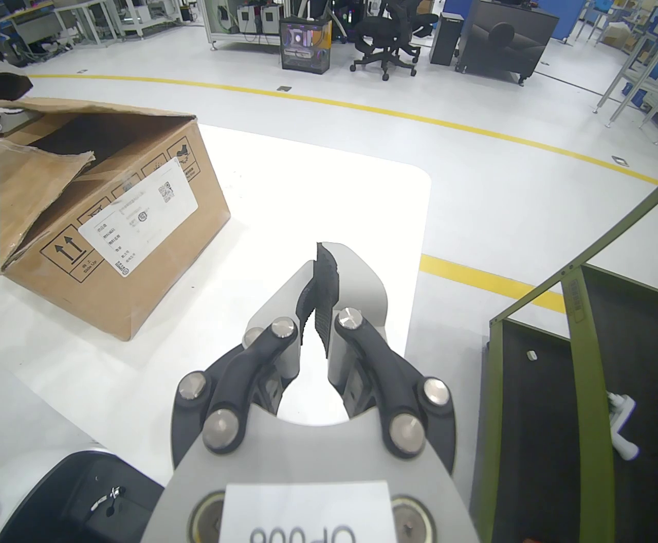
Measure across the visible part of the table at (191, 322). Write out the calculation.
Real span ≈ 64.4 cm
Edge pixels: (66, 417), (402, 164)
Apparent span = √((402 - 66)² + (417 - 164)²) = 421 px
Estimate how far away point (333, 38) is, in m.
3.175
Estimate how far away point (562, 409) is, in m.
0.690
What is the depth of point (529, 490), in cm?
57.5
